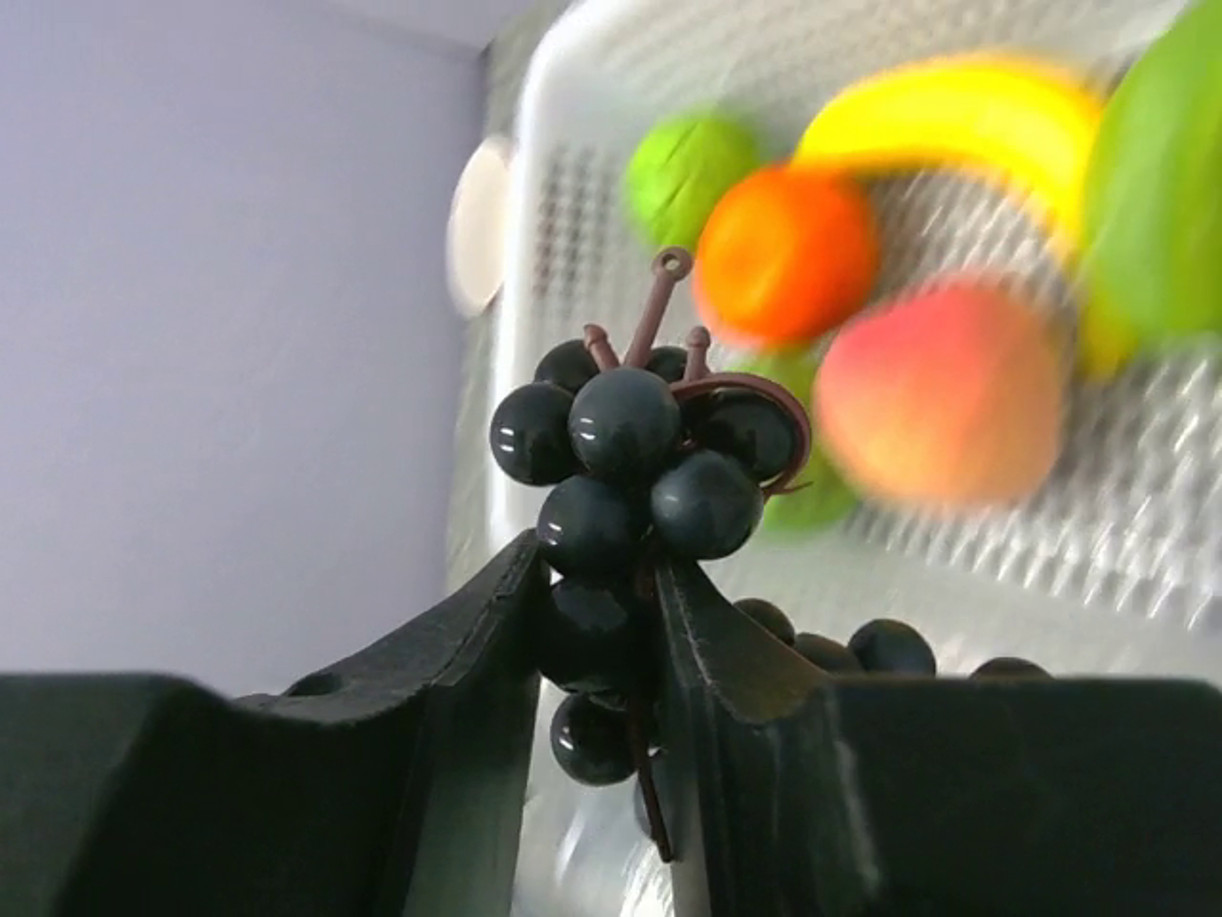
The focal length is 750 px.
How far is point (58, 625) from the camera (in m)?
0.61
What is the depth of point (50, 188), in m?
0.56
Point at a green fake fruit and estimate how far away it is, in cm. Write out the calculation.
Location: (694, 157)
Edges: (640, 230), (727, 118)
Span in pixels = sqrt((727 - 640)**2 + (230 - 118)**2) = 142 px
True span ~ 6.1 cm
Depth = focal length * true span / span in pixels = 750 * 6.1 / 142 = 32.2 cm
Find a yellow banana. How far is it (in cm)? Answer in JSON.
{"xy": [1012, 119], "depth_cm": 23.2}
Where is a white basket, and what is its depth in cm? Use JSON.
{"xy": [1058, 581], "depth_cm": 25.3}
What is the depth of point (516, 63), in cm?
63.2
